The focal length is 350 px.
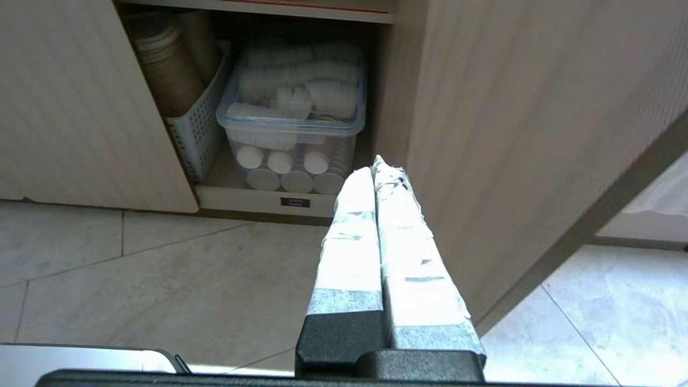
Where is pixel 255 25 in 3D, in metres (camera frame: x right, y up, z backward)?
(-0.251, 0.483, -0.971)

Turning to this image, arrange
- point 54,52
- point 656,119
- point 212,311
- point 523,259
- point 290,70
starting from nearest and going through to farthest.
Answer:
point 656,119
point 523,259
point 54,52
point 212,311
point 290,70

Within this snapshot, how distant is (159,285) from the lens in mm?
772

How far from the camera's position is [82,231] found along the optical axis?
0.85m

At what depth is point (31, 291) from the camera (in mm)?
747

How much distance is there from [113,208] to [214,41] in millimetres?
502

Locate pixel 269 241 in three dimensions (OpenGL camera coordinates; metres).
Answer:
(-0.186, -0.112, -0.861)

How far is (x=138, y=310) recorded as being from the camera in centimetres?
73.2

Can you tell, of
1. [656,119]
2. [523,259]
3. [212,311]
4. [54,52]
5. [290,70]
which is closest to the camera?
[656,119]

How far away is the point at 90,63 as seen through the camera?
546 mm

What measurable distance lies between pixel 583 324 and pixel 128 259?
1056mm

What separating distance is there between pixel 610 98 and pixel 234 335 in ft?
2.43

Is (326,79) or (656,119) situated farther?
(326,79)

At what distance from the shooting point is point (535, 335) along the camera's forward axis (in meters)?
0.74

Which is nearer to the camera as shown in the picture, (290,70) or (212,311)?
(212,311)

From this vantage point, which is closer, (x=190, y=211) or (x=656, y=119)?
(x=656, y=119)

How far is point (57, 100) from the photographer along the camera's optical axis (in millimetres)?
603

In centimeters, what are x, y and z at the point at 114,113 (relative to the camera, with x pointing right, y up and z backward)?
(-41.5, 15.0, -61.9)

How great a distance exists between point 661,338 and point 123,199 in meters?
1.27

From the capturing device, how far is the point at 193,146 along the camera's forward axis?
78.2cm

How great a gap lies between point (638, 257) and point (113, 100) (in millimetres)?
1249

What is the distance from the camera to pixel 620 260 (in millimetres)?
877
